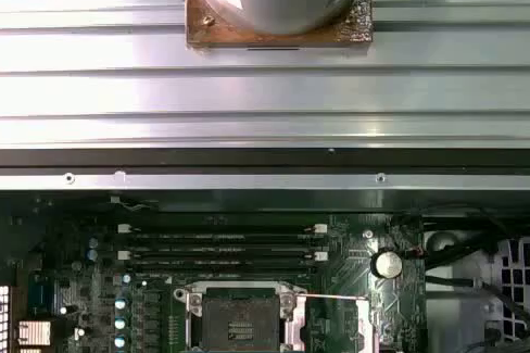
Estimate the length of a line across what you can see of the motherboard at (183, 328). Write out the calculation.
Physical span ≈ 28.1 cm
Edges: (50, 324), (425, 336)
Apparent span = sqrt((425 - 50)^2 + (336 - 324)^2) = 375 px
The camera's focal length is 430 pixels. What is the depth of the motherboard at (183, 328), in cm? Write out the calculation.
Distance from the camera = focal length * physical span / apparent span = 430 * 28.1 / 375 = 32.2 cm
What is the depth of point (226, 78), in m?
0.369
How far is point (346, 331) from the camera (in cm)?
33.1
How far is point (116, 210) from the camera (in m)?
0.328
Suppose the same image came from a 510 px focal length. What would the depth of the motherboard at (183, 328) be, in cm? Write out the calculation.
Distance from the camera = focal length * physical span / apparent span = 510 * 28.1 / 375 = 38.2 cm
